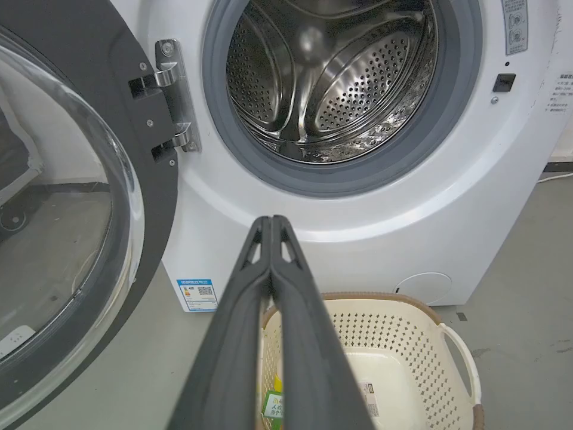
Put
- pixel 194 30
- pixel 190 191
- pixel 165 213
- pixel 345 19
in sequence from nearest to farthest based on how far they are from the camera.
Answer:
pixel 194 30 → pixel 165 213 → pixel 190 191 → pixel 345 19

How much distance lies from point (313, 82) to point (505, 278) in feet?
2.175

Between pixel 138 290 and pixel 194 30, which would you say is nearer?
pixel 194 30

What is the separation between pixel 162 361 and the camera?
582 mm

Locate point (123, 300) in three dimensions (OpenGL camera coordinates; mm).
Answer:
(-148, -78, -257)

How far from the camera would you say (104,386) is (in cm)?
54.8

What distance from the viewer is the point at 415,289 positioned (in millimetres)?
582

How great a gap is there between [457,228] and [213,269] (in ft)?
1.395

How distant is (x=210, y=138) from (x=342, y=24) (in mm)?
441

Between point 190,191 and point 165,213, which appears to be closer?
point 165,213

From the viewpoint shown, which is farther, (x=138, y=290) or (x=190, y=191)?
(x=190, y=191)

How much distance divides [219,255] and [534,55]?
20.44 inches

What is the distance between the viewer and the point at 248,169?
0.430m

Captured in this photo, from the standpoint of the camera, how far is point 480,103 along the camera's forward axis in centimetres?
37.1

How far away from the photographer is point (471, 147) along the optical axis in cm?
40.9

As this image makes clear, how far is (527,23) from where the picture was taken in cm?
31.3

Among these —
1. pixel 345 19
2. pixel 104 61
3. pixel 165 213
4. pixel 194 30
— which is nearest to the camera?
pixel 104 61

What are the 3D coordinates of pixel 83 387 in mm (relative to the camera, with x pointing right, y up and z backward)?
(-397, -338, -546)

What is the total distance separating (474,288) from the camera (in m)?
0.587

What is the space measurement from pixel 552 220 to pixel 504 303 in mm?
391

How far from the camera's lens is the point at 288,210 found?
1.558ft

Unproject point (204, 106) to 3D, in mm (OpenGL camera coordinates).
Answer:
(-108, 140, -370)

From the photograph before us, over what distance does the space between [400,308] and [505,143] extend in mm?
302
